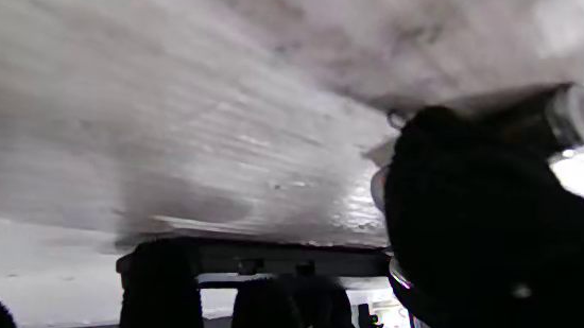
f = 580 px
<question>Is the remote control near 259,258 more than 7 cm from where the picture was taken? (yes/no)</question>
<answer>yes</answer>
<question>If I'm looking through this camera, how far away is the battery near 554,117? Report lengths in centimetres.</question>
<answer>8.7 cm</answer>
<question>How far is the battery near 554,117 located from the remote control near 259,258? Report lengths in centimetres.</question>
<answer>11.2 cm</answer>
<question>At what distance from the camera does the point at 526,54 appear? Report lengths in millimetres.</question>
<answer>74 mm</answer>
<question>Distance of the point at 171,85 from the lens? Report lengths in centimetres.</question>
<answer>6.9 cm</answer>
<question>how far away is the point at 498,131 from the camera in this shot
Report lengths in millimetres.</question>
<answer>92 mm</answer>
